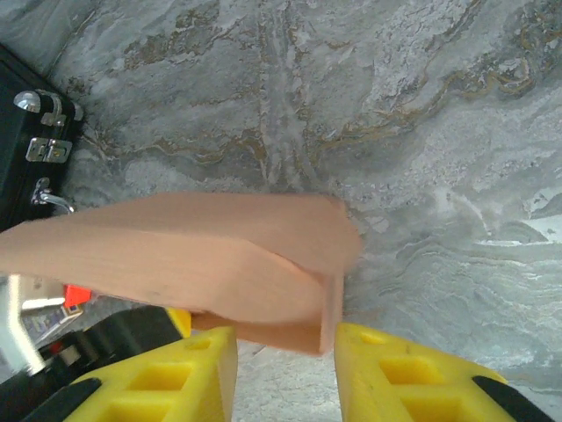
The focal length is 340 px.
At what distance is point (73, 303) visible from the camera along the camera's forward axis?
14.76 inches

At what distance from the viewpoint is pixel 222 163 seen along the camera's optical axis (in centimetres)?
30.5

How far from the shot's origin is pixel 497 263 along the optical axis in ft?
0.724

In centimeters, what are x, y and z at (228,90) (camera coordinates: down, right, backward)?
(-10.5, -4.7, -29.8)

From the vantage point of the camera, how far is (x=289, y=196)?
0.277 metres

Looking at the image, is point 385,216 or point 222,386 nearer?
point 222,386

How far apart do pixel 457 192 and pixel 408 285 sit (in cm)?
7.3

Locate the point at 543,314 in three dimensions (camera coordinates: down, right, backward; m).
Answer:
(0.064, 0.163, -0.212)

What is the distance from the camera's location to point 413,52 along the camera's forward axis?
234 mm

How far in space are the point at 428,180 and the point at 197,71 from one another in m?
0.220

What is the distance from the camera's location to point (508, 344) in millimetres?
221

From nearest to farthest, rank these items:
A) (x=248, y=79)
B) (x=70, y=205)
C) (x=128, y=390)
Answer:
(x=128, y=390) → (x=248, y=79) → (x=70, y=205)

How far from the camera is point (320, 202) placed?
0.258 meters

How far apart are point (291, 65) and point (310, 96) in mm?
30

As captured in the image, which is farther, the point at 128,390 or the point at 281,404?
the point at 281,404

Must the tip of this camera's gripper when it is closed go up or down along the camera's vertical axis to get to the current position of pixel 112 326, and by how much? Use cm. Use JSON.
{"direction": "down", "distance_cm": 3.8}

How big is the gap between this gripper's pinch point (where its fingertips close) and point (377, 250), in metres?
0.174

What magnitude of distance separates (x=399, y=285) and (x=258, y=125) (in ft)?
0.552

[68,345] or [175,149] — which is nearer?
[68,345]

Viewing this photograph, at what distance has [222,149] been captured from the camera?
30.4cm

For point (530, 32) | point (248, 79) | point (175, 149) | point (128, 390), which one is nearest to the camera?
point (128, 390)

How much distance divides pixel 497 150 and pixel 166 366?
0.228m

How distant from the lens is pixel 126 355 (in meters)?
0.216

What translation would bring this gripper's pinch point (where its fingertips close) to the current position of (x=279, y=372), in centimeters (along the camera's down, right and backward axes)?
(10.3, -0.3, -20.1)

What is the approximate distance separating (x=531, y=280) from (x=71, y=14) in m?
0.498

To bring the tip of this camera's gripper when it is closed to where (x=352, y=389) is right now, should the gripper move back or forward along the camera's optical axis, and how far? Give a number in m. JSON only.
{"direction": "back", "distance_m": 0.020}

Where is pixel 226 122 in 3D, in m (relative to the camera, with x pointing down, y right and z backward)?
(-0.078, -0.049, -0.301)
